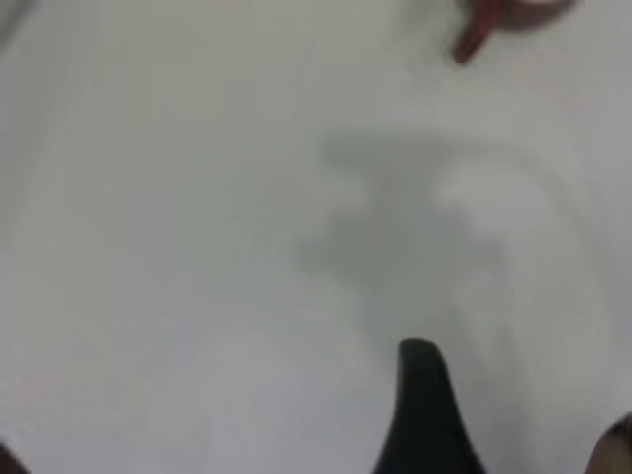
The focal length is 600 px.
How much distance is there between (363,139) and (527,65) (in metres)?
0.139

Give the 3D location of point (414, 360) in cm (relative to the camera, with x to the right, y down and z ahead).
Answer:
(1.7, 2.2, 11.5)

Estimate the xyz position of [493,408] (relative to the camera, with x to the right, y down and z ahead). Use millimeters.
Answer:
(147, 142, 527)

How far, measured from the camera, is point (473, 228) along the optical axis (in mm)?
504

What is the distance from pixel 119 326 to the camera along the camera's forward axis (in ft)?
1.863

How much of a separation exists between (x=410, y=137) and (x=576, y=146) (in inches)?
5.09

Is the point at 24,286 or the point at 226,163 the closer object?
the point at 226,163

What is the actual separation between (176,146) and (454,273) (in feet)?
0.866

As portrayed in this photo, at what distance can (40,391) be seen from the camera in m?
0.592

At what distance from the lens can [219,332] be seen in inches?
21.81

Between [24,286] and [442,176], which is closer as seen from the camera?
[442,176]

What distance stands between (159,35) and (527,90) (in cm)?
30.6

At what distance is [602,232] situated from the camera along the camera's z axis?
49.0 cm

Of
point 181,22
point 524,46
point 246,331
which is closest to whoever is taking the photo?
point 524,46

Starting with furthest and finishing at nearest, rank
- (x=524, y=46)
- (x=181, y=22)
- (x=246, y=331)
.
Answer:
(x=246, y=331) → (x=181, y=22) → (x=524, y=46)

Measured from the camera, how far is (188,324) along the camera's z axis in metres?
0.557

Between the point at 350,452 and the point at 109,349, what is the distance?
0.245m

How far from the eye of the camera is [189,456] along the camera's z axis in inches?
22.81

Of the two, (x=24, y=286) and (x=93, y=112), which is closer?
(x=93, y=112)

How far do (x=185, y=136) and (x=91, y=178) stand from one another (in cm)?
9.6

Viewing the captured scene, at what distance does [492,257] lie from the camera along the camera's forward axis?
50.6cm

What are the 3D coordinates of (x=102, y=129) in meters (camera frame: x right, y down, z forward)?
(-0.194, -0.101, 0.536)

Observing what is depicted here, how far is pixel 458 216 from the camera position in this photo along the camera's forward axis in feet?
1.654
